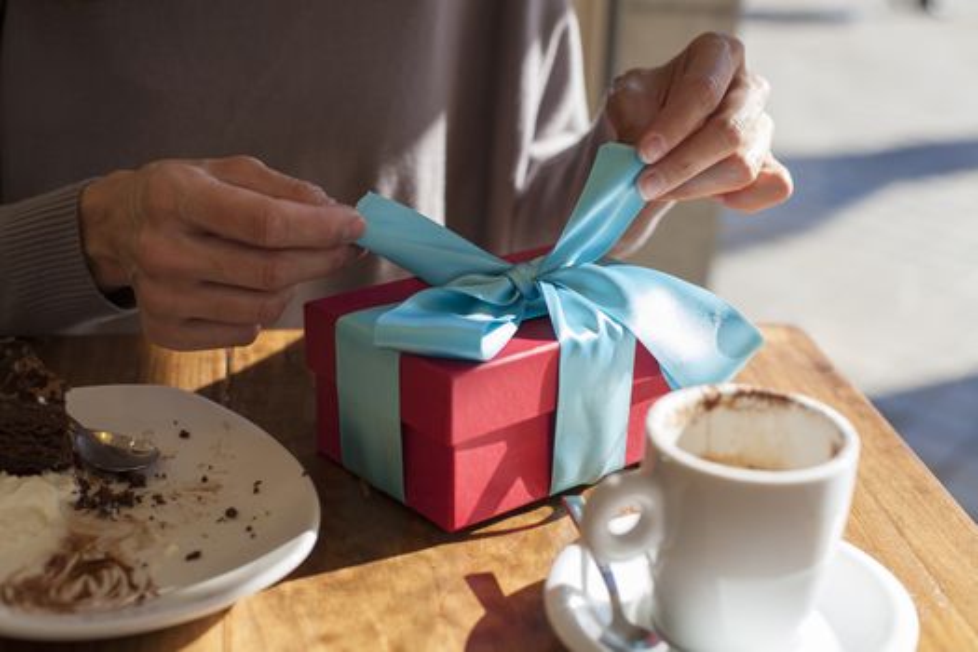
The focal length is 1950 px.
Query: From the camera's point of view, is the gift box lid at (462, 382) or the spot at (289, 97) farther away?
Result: the spot at (289, 97)
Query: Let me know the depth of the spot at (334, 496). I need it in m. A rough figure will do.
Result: 0.86 m
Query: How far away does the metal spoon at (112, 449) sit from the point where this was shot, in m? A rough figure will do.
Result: 0.86 m
